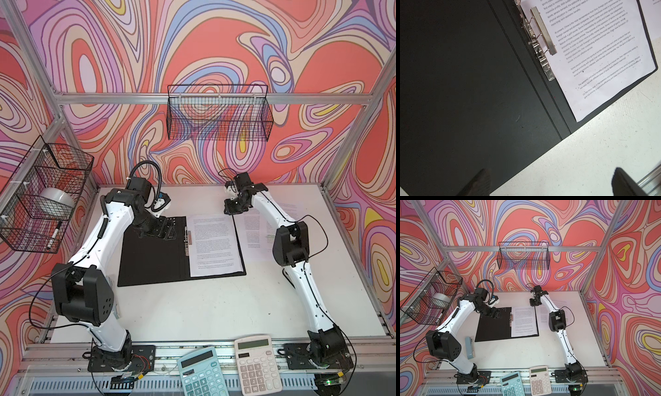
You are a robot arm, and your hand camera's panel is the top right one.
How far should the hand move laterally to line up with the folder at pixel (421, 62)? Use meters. 0.170 to the left
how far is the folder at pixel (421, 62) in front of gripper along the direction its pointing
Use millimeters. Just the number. 146
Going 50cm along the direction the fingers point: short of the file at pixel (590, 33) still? No
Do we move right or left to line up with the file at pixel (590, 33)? right
